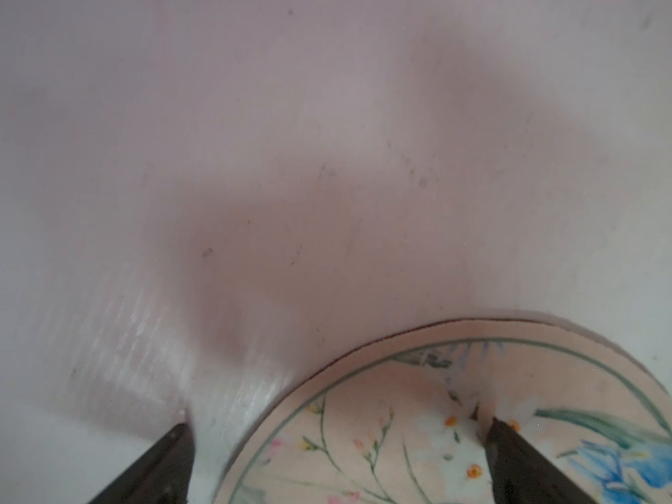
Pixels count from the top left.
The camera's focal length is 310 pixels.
Estimate the gripper-frame move that brings the fingertips to the floral coaster at column 361, row 465. Right 0.008m, down 0.011m, back 0.000m.
